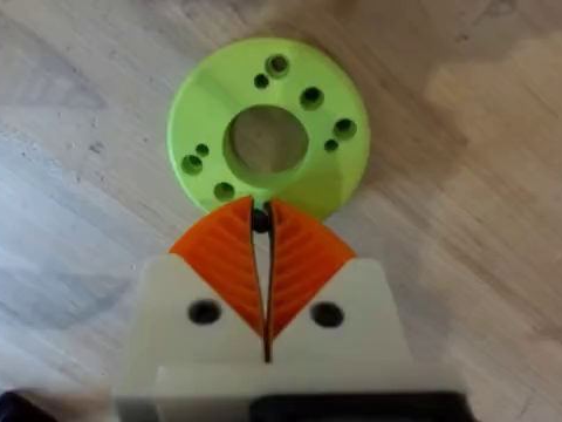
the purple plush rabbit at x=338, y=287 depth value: no purple plush rabbit visible
range delta the surface at x=550, y=124 minus the surface at x=285, y=239: 7.5 cm
green disc position in the image: x=267, y=129
